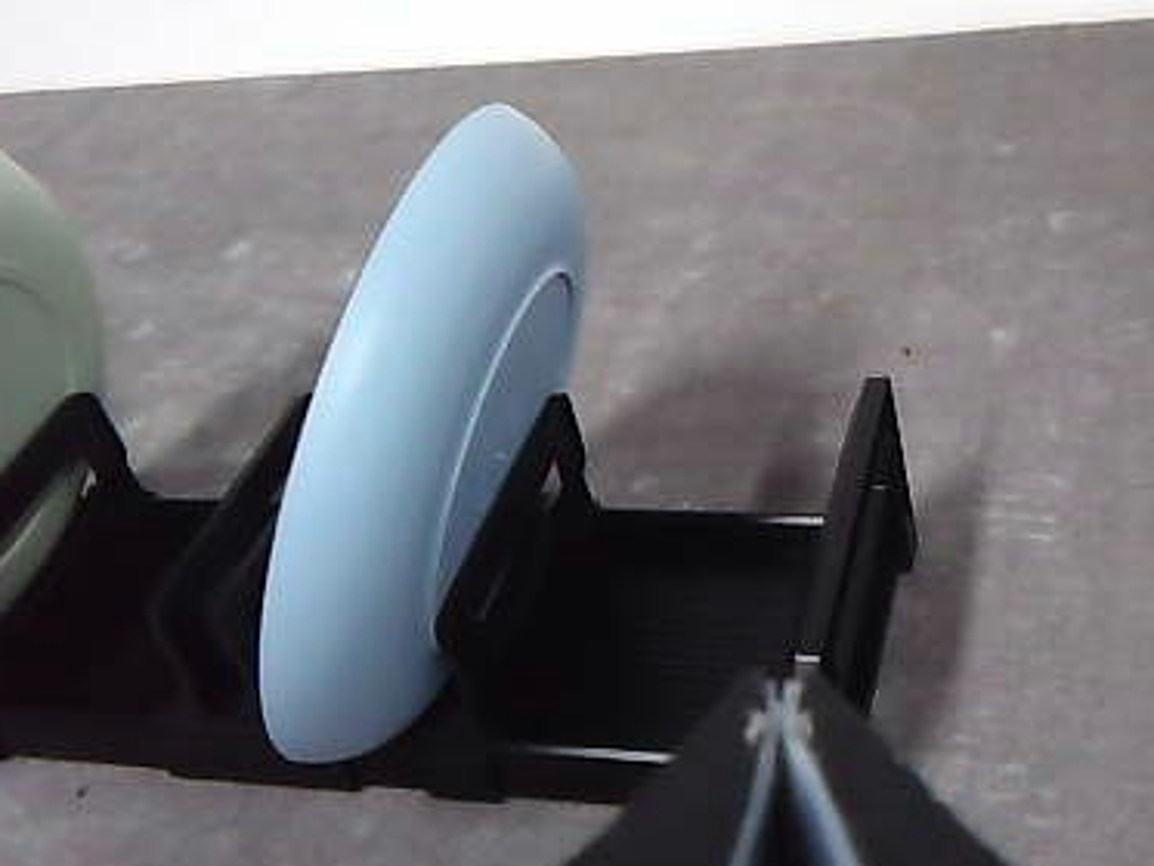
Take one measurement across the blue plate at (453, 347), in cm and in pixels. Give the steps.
Actual size ≈ 18.3 cm
Edge pixels: (290, 755), (543, 130)
Apparent size = √((543 - 290)² + (755 - 130)²) = 674 px
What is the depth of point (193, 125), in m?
0.853
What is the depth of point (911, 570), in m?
0.483
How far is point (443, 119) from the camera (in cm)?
80.5
